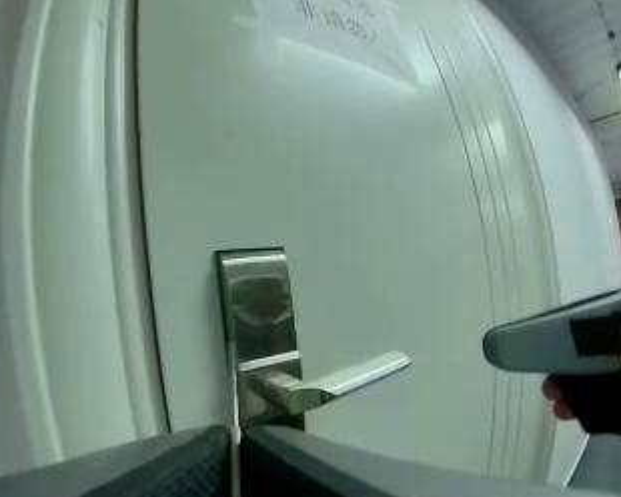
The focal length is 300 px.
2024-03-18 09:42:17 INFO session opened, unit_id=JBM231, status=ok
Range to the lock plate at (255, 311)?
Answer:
25.6 cm
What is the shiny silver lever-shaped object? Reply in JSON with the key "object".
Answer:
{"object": "door handle"}
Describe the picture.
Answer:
A wide-angle view shows a pale door with a metal lever handle and a paper sign near the top, with gripper parts at the edges of the frame.
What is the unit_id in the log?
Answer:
JBM231
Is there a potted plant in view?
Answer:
No, there isn't.
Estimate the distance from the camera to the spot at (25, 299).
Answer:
14.5 cm
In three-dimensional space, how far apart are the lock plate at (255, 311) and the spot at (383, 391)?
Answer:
19.8 cm
